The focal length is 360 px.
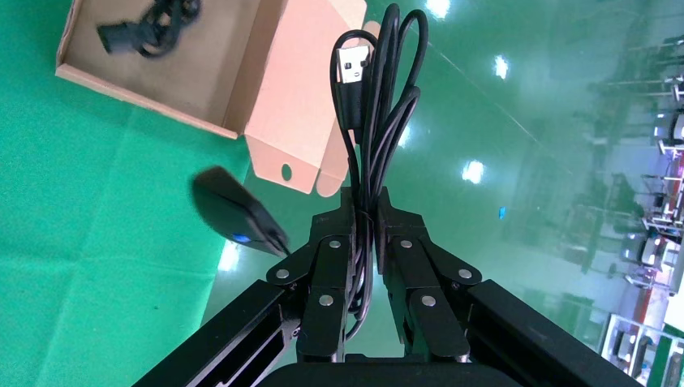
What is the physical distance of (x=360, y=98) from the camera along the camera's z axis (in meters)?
0.134

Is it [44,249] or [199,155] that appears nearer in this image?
[44,249]

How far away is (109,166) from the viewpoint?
0.383m

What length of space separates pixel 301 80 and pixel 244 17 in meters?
0.103

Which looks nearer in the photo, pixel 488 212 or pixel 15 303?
pixel 15 303

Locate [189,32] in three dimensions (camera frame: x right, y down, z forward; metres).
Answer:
(-0.177, -0.188, 0.411)

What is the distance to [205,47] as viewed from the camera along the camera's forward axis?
0.425m

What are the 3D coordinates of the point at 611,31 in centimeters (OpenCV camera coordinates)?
(106.4, -64.2, 138.5)

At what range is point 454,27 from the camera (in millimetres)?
731

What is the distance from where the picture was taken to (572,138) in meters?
1.300

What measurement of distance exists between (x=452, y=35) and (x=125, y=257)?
70.3 centimetres

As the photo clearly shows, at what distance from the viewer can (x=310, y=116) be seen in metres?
0.513

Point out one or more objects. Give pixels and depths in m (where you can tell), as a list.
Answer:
- mouse (233, 216)
- box (185, 88): 0.418 m

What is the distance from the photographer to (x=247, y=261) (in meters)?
0.510

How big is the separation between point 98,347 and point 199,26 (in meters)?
0.392

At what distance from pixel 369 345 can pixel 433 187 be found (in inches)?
14.01

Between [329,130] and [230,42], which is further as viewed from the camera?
[329,130]

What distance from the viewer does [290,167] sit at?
19.55 inches
